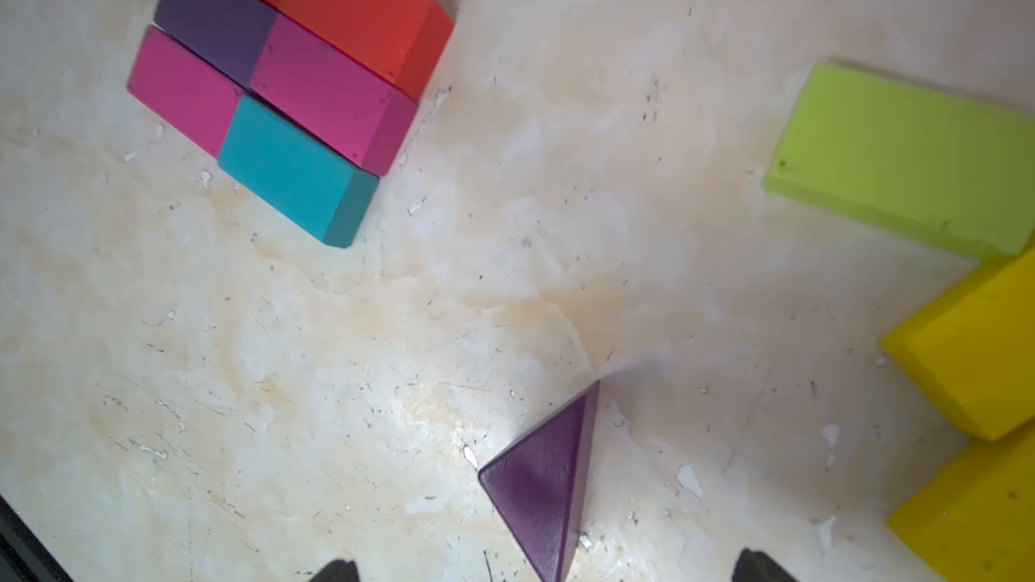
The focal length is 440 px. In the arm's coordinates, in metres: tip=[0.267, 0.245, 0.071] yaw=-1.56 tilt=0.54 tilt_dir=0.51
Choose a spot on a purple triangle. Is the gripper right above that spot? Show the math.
Purple triangle: at (531, 480)
Spot straight below the gripper: (576, 523)
Error right in the image ≈ -0.013 m
Error up in the image ≈ 0.011 m
Image right, in the arm's axes = (cos(yaw), sin(yaw)) = (cos(-1.56), sin(-1.56)) = (0.011, -1.000)
Image up, in the arm's axes = (-sin(yaw), cos(yaw)) = (1.000, 0.011)
Move = error right × image right + error up × image up = -0.013 × (0.011, -1.000) + 0.011 × (1.000, 0.011) = (0.011, 0.013) m
Goal = tip + move = (0.267, 0.245) + (0.011, 0.013) = (0.278, 0.258) m
Distance to move = √(0.011² + 0.013²) = 0.017 m
Lined up (within 0.02 m)? 0.017 < 0.02, so yes
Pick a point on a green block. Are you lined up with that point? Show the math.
Green block: at (942, 167)
Spot straight below the gripper: (576, 523)
Error right in the image ≈ 0.091 m
Error up in the image ≈ 0.089 m
Image right, in the arm's axes = (cos(yaw), sin(yaw)) = (cos(-1.56), sin(-1.56)) = (0.011, -1.000)
Image up, in the arm's axes = (-sin(yaw), cos(yaw)) = (1.000, 0.011)
Move = error right × image right + error up × image up = 0.091 × (0.011, -1.000) + 0.089 × (1.000, 0.011) = (0.090, -0.090) m
Goal = tip + move = (0.267, 0.245) + (0.090, -0.090) = (0.357, 0.155) m
Distance to move = √(0.090² + (-0.090)²) = 0.127 m
Lined up (within 0.02 m)? 0.127 ≥ 0.02, so no
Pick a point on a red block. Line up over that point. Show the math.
Red block: at (389, 27)
Spot straight below the gripper: (576, 523)
Error right in the image ≈ -0.067 m
Error up in the image ≈ 0.149 m
Image right, in the arm's axes = (cos(yaw), sin(yaw)) = (cos(-1.56), sin(-1.56)) = (0.011, -1.000)
Image up, in the arm's axes = (-sin(yaw), cos(yaw)) = (1.000, 0.011)
Move = error right × image right + error up × image up = -0.067 × (0.011, -1.000) + 0.149 × (1.000, 0.011) = (0.148, 0.069) m
Goal = tip + move = (0.267, 0.245) + (0.148, 0.069) = (0.415, 0.314) m
Distance to move = √(0.148² + 0.069²) = 0.163 m
Already lined up (within 0.02 m)? 0.163 ≥ 0.02, so no
